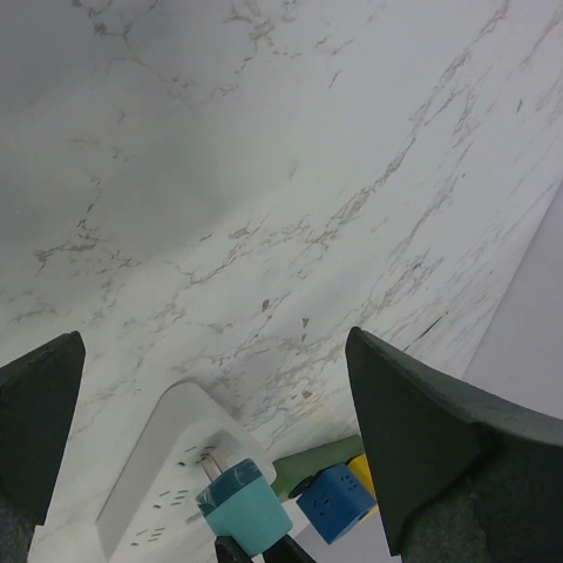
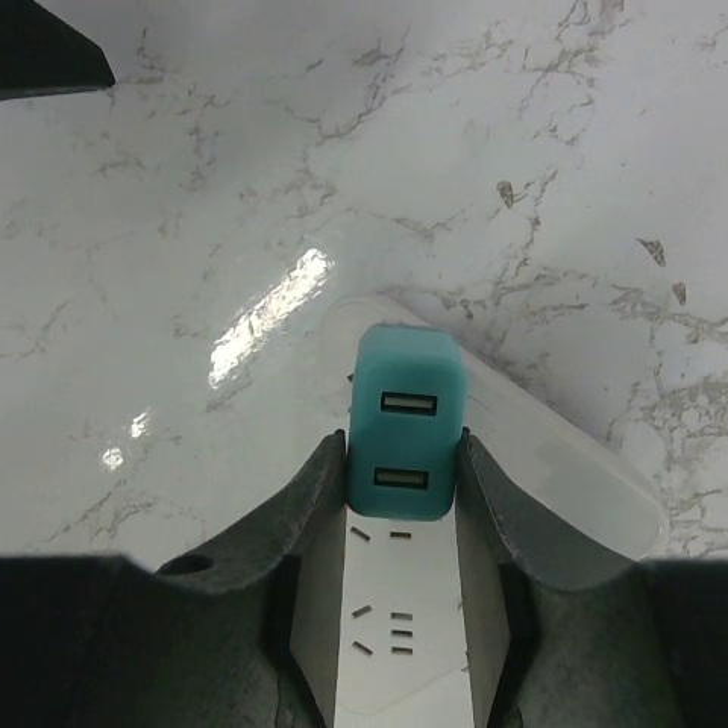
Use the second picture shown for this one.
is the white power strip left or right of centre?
right

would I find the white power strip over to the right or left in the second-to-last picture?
left

